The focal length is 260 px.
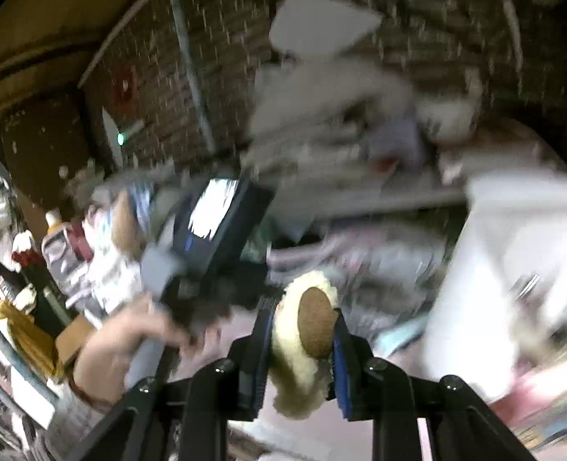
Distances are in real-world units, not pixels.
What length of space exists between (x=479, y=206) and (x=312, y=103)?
413 mm

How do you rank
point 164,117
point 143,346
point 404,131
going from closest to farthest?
point 143,346 < point 404,131 < point 164,117

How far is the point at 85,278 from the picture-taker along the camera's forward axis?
0.540 meters

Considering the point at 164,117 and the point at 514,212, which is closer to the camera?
the point at 514,212

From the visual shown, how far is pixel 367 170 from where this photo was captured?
1.251 ft

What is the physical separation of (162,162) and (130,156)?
0.310 meters

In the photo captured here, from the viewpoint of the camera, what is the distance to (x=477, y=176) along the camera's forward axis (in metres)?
0.198

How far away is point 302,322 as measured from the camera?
10.3cm

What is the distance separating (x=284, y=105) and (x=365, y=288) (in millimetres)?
404

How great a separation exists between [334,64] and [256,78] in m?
0.218

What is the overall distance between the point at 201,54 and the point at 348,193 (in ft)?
2.581

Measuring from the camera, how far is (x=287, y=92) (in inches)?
19.79

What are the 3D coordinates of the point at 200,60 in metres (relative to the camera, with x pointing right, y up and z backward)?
(-0.308, 0.616, -0.748)

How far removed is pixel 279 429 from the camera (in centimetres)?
17.9

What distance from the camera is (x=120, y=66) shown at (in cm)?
93.6

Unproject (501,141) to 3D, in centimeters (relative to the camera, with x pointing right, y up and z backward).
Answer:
(29.8, 13.3, -24.5)

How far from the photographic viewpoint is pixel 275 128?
1.709 feet

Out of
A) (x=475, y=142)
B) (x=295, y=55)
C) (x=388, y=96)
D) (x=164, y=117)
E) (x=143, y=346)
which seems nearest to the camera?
(x=143, y=346)

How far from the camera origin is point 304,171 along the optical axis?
0.440 metres

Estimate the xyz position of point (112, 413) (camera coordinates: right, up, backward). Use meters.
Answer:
(-0.053, -0.053, -0.050)

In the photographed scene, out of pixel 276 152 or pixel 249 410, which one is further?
pixel 276 152

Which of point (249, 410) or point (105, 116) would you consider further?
point (105, 116)

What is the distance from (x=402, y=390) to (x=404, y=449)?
2.1 cm
